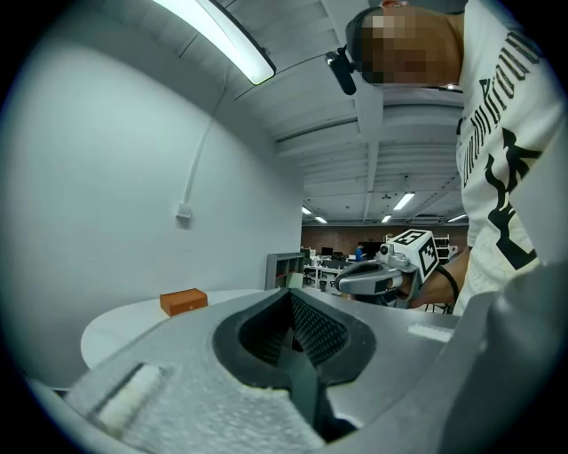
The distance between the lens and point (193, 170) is 84 cm.
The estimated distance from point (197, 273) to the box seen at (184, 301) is 32 cm.
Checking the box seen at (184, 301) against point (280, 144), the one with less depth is the box seen at (184, 301).
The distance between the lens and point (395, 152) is 162 cm.
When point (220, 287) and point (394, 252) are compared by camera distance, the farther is point (220, 287).
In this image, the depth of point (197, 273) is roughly 87 cm.
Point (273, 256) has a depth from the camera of 160 cm.
